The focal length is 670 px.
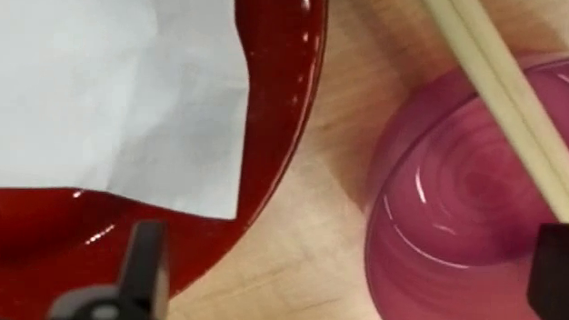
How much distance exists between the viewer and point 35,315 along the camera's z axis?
0.239 metres

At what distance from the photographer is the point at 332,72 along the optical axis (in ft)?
0.776

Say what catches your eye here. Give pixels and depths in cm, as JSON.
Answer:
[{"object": "chopsticks", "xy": [478, 59], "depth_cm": 18.3}, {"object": "red plate", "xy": [285, 8], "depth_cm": 20.0}]

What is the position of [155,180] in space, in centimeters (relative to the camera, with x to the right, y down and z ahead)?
(-4.4, 0.7, 22.6)

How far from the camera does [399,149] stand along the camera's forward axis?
0.210 m

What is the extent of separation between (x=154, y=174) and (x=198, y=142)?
0.069 feet

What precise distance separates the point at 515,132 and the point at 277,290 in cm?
12.1

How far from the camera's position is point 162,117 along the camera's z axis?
220 millimetres

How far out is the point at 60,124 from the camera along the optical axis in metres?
0.225

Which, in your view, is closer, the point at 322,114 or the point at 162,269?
the point at 162,269

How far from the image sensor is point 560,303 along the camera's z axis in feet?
0.501

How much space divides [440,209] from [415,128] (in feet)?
0.209

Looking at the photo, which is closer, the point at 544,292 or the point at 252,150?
the point at 544,292

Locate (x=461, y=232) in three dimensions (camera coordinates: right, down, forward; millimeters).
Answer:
(69, 29, 269)

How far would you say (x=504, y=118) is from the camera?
192mm

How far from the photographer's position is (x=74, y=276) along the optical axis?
23.9cm

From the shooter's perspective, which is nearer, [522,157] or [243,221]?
[522,157]

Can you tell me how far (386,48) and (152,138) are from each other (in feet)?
0.284
